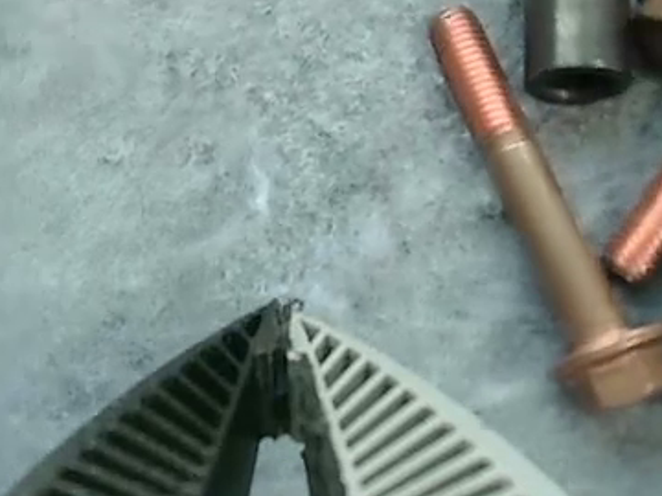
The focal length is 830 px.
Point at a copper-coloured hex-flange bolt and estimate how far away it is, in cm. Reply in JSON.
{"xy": [616, 364], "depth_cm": 12.6}
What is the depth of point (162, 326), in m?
0.150
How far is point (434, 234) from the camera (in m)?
0.147
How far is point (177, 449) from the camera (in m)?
0.098
